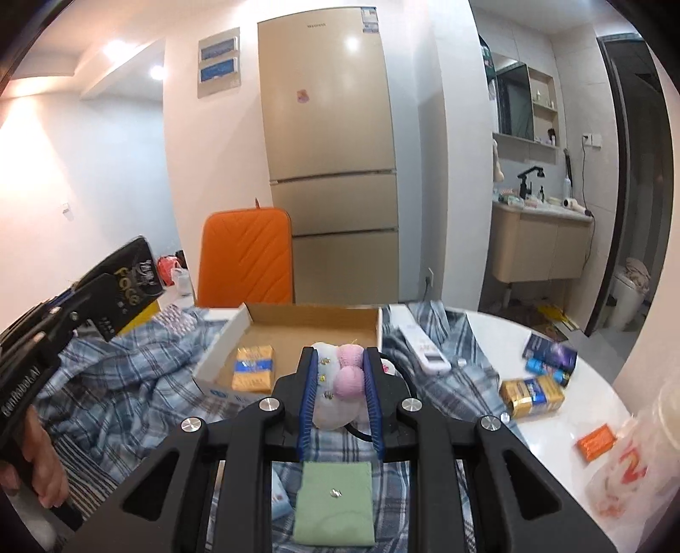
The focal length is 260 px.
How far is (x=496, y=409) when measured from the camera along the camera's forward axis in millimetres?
242

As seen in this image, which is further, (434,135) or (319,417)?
(434,135)

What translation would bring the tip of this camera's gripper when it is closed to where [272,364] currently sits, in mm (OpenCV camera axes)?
(-97, 74, 224)

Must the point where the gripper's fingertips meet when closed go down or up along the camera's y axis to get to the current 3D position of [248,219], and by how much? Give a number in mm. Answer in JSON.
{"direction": "up", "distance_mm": 223}

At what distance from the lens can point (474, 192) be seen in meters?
1.037

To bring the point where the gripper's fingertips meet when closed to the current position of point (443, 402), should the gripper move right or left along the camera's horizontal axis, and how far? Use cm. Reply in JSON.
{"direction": "right", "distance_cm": 11.5}

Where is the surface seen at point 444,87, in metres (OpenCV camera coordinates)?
(0.461, -0.880, 0.832)

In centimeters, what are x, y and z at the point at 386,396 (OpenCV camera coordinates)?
(1.6, 3.7, 8.3)

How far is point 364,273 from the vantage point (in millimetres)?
1161

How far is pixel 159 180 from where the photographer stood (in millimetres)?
2591

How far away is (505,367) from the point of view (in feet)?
1.051

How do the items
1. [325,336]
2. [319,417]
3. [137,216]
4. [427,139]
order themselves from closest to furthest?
1. [319,417]
2. [325,336]
3. [427,139]
4. [137,216]

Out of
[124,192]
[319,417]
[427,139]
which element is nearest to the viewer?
[319,417]

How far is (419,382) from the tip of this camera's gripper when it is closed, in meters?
0.208

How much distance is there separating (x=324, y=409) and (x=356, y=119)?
1044 mm

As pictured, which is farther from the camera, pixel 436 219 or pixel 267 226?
pixel 436 219

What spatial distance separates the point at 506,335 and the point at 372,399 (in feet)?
1.351

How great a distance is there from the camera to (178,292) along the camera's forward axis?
2295 mm

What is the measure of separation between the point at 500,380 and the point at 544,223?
1220 millimetres

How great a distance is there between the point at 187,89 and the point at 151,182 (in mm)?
1893

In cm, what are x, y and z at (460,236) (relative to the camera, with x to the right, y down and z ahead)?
(57.7, -24.2, 113.6)

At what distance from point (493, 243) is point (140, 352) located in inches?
59.83

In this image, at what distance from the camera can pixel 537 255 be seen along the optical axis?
1.134 metres

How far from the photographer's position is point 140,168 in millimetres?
2259

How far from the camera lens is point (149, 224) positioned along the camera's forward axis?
2.594m

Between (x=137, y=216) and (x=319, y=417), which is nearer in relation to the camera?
(x=319, y=417)

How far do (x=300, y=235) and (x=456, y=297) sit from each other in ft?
2.805
